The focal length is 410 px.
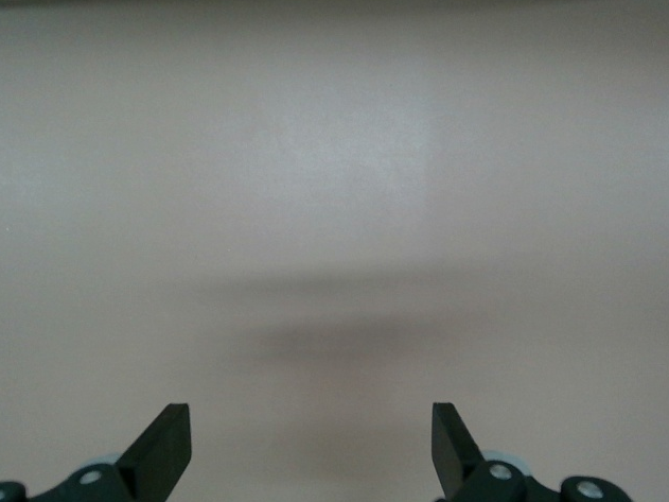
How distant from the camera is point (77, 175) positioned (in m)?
0.51

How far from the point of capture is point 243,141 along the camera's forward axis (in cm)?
49.7

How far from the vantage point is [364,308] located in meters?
0.52

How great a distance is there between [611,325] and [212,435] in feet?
1.78

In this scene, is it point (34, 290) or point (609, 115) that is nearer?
point (609, 115)

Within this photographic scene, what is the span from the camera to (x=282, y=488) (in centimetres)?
55.8

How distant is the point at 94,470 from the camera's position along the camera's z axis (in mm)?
105

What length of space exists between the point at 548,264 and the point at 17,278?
67.4 centimetres

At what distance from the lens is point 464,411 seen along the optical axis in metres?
0.54

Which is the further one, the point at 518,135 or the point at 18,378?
the point at 18,378

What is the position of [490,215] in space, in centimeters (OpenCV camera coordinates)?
(19.0, -4.3, 50.0)

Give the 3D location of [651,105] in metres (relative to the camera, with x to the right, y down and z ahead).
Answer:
(0.372, -0.171, 0.477)

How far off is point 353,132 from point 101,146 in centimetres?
30.7

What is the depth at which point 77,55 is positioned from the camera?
1.593ft

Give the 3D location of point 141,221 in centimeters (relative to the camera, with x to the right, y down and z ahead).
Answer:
(-24.0, -3.7, 51.2)

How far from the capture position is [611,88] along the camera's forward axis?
0.48m

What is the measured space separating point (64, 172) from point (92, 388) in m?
0.28

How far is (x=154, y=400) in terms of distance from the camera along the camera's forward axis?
1.789 feet

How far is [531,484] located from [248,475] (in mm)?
544

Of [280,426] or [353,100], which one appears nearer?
[353,100]

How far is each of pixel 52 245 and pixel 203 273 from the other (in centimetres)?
19.4
